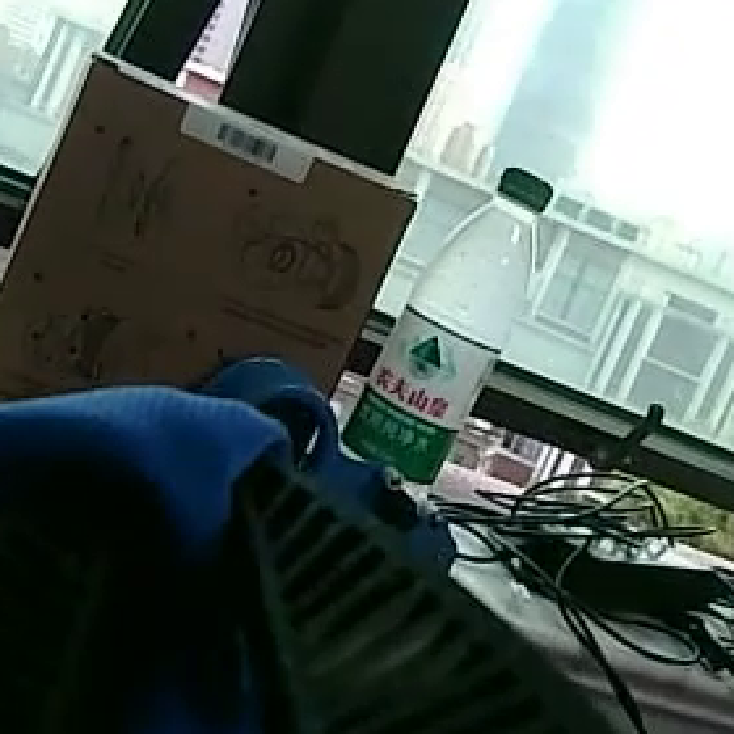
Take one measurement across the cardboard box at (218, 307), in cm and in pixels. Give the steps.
True size ≈ 18.2 cm
Edges: (22, 223), (344, 361)
Size in the image = √((344 − 22)² + (361 − 223)²) = 350 px
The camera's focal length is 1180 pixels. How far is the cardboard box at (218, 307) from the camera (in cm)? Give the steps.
Distance = focal length × true size ÷ size in the image = 1180 × 18.2 ÷ 350 = 61.4 cm
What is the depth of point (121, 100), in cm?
57.7
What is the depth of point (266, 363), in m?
0.60
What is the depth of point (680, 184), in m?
0.93
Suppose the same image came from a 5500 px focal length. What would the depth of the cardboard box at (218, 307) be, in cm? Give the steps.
Distance = focal length × true size ÷ size in the image = 5500 × 18.2 ÷ 350 = 286.0 cm
